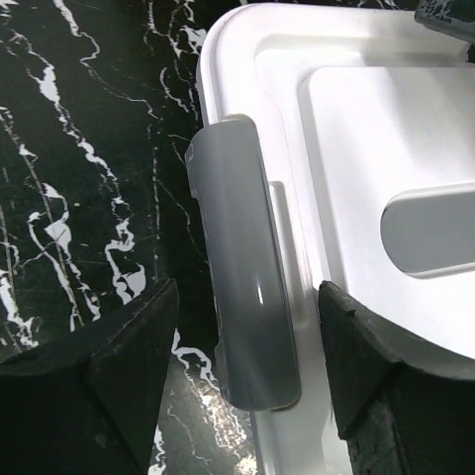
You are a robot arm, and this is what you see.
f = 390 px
Tell the distance of the fingers tips to the grey latch near (254, 353). Round it.
=> 3 cm
